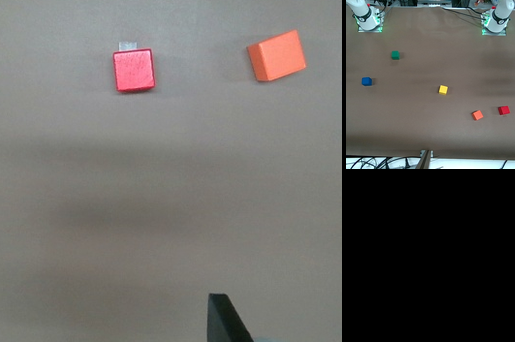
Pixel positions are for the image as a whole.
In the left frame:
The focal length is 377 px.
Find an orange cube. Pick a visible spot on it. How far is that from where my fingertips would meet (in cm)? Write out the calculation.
Where the fingertips would meet: at (98, 302), depth ≈ 16.4 cm
Orange cube: at (275, 56), depth ≈ 46.7 cm
Forward = object depth - fingertip depth = 46.7 - 16.4 = 30.3 cm
Right of the fingertips ≈ 20.2 cm
Down from the fingertips ≈ -19.2 cm
Total distance = √(forward² + right² + down²) = √(30.3² + 20.2² + (-19.2)²) = 41.2 cm
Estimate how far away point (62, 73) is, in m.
0.527
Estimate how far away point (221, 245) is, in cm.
57.2
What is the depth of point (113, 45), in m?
0.517
